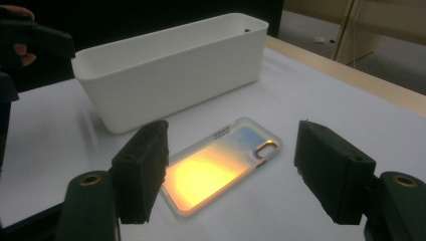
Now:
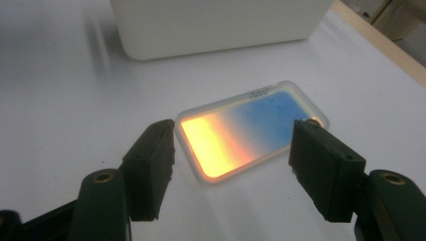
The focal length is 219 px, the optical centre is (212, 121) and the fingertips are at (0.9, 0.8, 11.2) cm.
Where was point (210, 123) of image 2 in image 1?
[182, 166]
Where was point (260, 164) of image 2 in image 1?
[230, 188]
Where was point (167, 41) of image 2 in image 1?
[137, 113]
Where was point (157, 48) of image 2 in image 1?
[131, 120]
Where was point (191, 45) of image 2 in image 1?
[158, 111]
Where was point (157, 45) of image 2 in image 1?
[130, 118]
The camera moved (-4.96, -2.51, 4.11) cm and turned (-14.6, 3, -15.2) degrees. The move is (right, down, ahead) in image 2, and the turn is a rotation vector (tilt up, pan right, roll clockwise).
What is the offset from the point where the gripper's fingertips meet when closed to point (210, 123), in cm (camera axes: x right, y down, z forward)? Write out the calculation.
Same point in image 1: (182, 166)
Lens distortion: small
Without the rotation = (182, 166) rotated by (14.6, -3, 15.2) degrees = (167, 99)
Parallax in x = 167 - 210 = -43 px
Pixels from centre = 167 - 212 = -45 px
Depth = (focal length · move right - pixels from centre · move ahead) / parallax = (219 · (-4.96) - (-45) · 4.11) / (-43) = (-1086.24 - (-184.95)) / (-43) = -901.29 / (-43) = 21.0 cm
Right of the camera = (x - centre x) · depth / focal length = (210 - 212) · 21.0 / 219 = -0.2 cm
Down from the camera = (y - centre y) · depth / focal length = (123 - 121) · 21.0 / 219 = 0.2 cm
From the fingertips = (right, down, depth) - fingertips = (-0.2, 0.2, 21.0) - (0.9, 0.8, 11.2) = (-1.1, -0.6, 9.8) cm
Would the fingertips close on that exact spot? no
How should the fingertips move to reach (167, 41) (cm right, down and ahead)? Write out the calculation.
Same point in image 1: (137, 113)
Lens distortion: small
Without the rotation = (137, 113) rotated by (14.6, -3, 15.2) degrees = (132, 32)
Parallax in x = 132 - 167 = -35 px
Pixels from centre = 132 - 212 = -80 px
Depth = (focal length · move right - pixels from centre · move ahead) / parallax = (219 · (-4.96) - (-80) · 4.11) / (-35) = (-1086.24 - (-328.8)) / (-35) = -757.44 / (-35) = 21.6 cm
Right of the camera = (x - centre x) · depth / focal length = (167 - 212) · 21.6 / 219 = -4.4 cm
Down from the camera = (y - centre y) · depth / focal length = (41 - 121) · 21.6 / 219 = -7.9 cm
From the fingertips = (right, down, depth) - fingertips = (-4.4, -7.9, 21.6) - (0.9, 0.8, 11.2) = (-5.3, -8.7, 10.4) cm
Would the fingertips close on that exact spot? no
